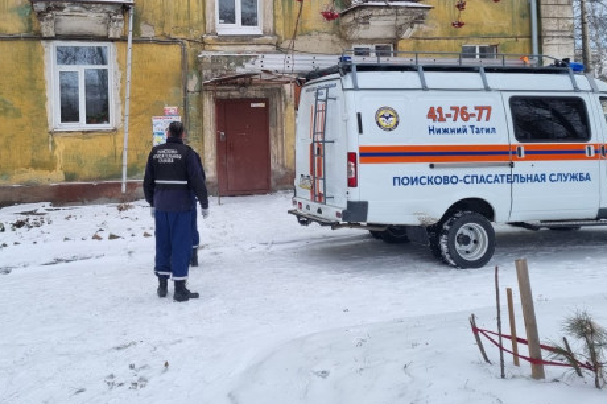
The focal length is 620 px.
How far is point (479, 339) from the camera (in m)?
3.805
